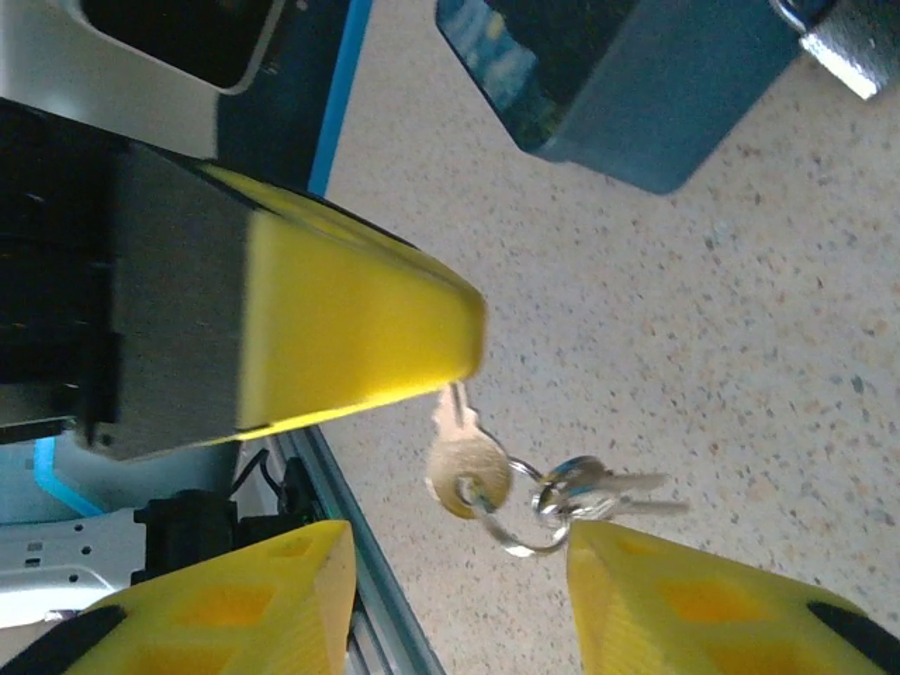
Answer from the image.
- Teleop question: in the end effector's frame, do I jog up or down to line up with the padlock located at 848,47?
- Up.
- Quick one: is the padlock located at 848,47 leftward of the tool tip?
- No.
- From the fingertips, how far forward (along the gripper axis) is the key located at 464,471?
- 0.8 cm.
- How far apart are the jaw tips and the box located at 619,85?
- 15.0 cm.
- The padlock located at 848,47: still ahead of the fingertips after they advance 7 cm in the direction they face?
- Yes.
